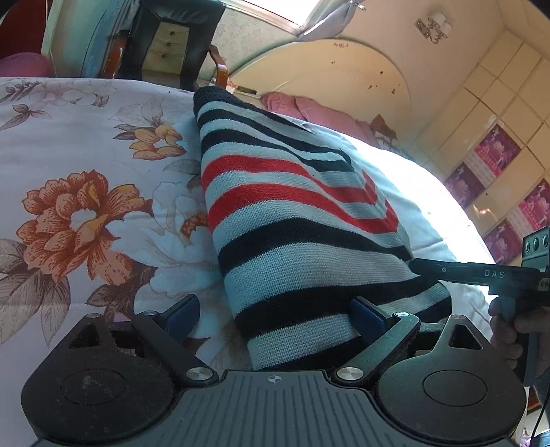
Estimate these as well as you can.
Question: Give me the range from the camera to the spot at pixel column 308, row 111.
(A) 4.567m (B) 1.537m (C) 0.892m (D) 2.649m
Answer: (B) 1.537m

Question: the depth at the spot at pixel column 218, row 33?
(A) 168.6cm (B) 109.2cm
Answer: (B) 109.2cm

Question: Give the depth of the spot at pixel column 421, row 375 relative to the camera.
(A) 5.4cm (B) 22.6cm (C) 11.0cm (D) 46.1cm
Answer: (A) 5.4cm

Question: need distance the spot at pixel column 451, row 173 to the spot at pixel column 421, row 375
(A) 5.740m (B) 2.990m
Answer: (B) 2.990m

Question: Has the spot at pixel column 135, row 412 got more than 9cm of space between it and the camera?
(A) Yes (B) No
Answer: (B) No

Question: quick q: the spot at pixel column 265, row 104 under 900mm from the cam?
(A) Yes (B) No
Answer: (B) No

